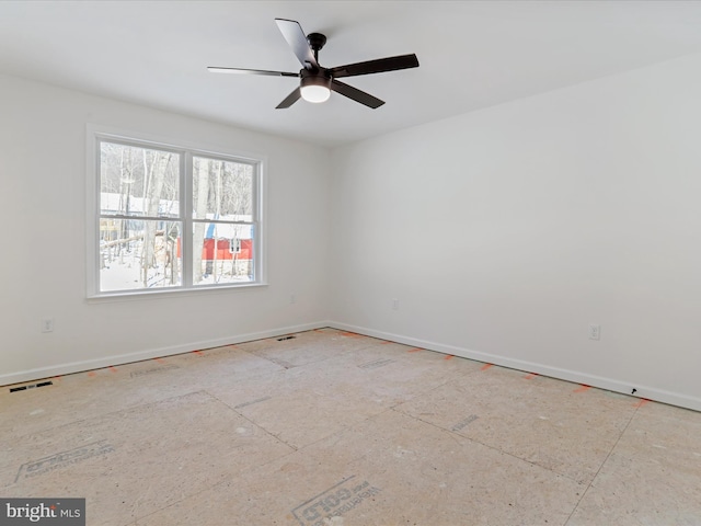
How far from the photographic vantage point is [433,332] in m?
4.42

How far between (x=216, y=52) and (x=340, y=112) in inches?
59.8

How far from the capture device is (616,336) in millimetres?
3166

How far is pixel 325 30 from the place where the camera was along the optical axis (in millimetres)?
2512

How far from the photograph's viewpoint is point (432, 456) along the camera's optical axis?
2.15 metres

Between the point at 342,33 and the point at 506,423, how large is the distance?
2.87 meters

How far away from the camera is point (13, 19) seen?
2408mm

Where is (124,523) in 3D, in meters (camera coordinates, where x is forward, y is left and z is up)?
(1.60, 0.96, -1.11)

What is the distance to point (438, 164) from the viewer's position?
170 inches

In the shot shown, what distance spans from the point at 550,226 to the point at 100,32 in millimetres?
3876

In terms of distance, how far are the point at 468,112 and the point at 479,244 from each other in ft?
4.65

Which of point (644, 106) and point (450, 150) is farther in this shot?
point (450, 150)

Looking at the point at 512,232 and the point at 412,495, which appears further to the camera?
the point at 512,232

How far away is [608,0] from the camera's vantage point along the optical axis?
7.22ft

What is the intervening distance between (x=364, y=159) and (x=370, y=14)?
9.11ft

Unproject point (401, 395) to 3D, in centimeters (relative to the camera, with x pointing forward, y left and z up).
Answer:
(306, -41, -107)

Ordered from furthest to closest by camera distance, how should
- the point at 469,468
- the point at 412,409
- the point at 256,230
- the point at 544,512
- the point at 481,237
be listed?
the point at 256,230, the point at 481,237, the point at 412,409, the point at 469,468, the point at 544,512

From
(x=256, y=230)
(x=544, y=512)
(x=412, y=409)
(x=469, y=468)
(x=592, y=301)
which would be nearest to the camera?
(x=544, y=512)

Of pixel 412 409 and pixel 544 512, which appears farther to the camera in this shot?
pixel 412 409

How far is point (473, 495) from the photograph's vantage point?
1.81 meters

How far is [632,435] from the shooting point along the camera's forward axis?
242 centimetres

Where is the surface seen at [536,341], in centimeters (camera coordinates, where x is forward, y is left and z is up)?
(362, -178, -75)

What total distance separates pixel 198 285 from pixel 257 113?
2.06m
